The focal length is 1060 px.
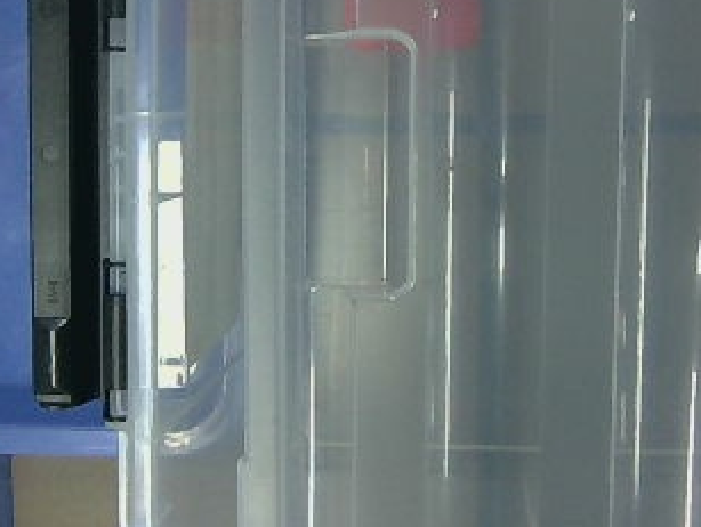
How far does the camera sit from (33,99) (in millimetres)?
352

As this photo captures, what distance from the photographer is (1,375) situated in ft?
1.740

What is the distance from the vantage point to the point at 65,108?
1.131 feet

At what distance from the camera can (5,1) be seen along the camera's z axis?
0.496 metres
